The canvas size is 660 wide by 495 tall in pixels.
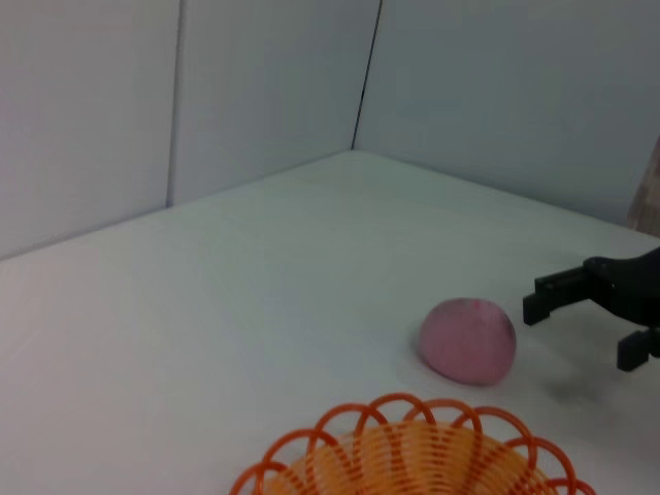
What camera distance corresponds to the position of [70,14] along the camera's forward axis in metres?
0.422

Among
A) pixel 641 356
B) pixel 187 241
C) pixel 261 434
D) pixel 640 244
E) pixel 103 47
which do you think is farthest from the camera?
pixel 640 244

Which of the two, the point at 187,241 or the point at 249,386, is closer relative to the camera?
the point at 249,386

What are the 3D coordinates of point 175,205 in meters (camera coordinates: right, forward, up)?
(-0.137, 0.589, 0.042)

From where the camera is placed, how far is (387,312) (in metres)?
0.473

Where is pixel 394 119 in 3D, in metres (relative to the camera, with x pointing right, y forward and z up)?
(0.095, 0.835, 0.175)

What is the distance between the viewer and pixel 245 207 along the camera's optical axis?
0.618m

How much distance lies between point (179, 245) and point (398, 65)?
1.412ft

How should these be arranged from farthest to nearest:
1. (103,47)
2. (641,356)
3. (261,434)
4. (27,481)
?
(103,47) > (641,356) > (261,434) > (27,481)

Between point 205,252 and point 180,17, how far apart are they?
0.618 feet

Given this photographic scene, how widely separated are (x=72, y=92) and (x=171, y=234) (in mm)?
140

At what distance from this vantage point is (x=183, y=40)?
0.516 m

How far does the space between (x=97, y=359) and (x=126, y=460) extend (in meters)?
0.084

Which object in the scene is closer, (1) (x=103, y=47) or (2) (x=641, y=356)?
(2) (x=641, y=356)

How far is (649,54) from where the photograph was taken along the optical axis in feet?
2.304

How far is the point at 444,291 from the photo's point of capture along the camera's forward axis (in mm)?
521

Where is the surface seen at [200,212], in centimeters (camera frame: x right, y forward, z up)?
(-11.4, 58.6, 3.5)

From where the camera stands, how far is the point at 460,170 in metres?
0.826

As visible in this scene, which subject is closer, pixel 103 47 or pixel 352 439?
pixel 352 439

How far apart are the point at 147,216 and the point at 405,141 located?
404 millimetres

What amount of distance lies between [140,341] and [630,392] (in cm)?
32.5

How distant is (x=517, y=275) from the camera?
574mm

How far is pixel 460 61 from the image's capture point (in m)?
0.779
